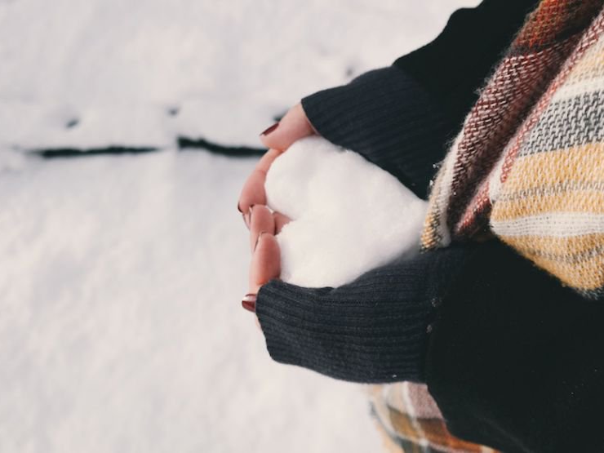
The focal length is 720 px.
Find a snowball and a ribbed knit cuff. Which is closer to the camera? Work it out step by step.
Snowball: pixel (339, 214), depth ≈ 42.4 cm
Ribbed knit cuff: pixel (359, 321), depth ≈ 36.9 cm
Compare the depths: 36.9 < 42.4
Answer: ribbed knit cuff
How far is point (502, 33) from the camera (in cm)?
39.5
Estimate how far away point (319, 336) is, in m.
0.380
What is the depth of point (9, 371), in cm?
57.8
